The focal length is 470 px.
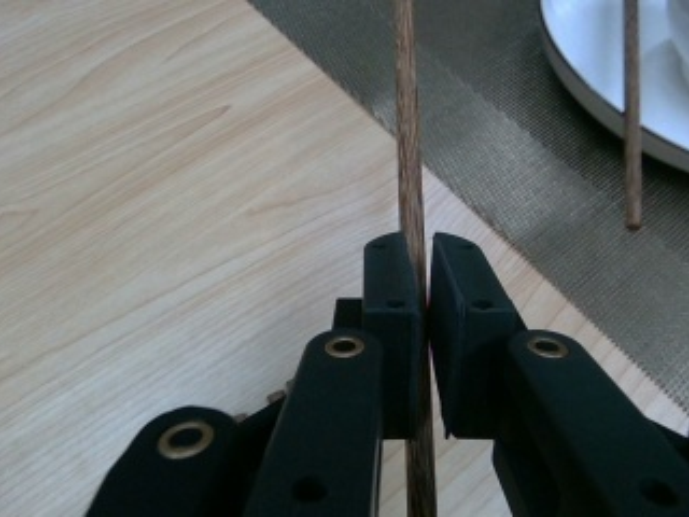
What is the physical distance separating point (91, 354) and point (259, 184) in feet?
0.296

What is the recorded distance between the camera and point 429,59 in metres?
0.236

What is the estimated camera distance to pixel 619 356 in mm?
162

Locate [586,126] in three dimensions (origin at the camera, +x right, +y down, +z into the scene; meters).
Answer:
(0.114, -0.062, 0.212)

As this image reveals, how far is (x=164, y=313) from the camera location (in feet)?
0.577

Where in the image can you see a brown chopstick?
[408, 138]

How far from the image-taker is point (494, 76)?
8.99 inches

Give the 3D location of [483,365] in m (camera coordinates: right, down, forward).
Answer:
(0.023, 0.018, 0.077)

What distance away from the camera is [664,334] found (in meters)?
0.164

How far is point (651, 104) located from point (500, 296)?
0.619 feet

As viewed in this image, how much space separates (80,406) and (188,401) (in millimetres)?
36

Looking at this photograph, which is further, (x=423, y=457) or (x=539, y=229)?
(x=539, y=229)

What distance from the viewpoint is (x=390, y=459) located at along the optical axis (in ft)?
0.476

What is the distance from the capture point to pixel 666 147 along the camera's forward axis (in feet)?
0.552

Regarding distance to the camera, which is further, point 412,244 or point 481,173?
point 481,173

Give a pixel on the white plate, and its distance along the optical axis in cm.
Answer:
[606,102], 17.7 cm

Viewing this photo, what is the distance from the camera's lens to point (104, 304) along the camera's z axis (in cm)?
17.9

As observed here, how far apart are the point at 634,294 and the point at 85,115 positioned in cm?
25.1

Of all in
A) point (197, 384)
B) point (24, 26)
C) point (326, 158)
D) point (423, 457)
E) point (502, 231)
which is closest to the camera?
point (423, 457)
